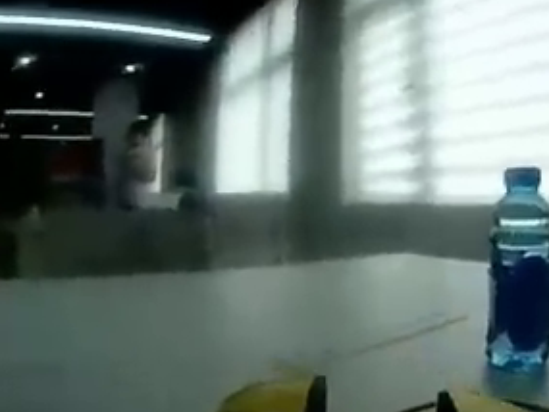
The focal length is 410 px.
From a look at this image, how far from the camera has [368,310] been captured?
2.044 feet

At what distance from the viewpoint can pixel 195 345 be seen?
1.611 feet

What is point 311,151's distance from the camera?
2678 mm

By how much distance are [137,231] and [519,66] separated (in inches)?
58.40

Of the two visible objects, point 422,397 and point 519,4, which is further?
point 519,4

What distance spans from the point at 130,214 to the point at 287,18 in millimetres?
2648

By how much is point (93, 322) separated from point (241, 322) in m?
0.240

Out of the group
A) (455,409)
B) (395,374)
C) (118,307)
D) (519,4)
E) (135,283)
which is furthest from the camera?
(519,4)

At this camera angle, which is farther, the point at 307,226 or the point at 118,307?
the point at 307,226

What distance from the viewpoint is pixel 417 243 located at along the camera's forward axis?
1835 millimetres

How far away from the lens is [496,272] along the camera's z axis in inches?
13.76

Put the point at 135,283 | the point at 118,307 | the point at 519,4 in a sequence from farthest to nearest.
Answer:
the point at 519,4
the point at 135,283
the point at 118,307

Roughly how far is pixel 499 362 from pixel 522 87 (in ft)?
4.550

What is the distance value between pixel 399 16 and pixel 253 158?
185.5 cm

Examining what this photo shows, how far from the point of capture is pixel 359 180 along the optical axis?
2.236 metres

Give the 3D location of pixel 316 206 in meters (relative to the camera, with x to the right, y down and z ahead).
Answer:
(0.270, 0.005, 2.599)

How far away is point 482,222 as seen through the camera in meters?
1.506

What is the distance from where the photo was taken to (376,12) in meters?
2.145

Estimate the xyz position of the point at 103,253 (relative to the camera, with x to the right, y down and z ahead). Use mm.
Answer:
(-448, 115, 977)

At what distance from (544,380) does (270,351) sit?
0.305m

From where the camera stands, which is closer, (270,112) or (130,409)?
(130,409)

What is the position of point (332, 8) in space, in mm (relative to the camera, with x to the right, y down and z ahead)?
(327, -1352, 2559)

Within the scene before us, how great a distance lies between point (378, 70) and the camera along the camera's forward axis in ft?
6.937
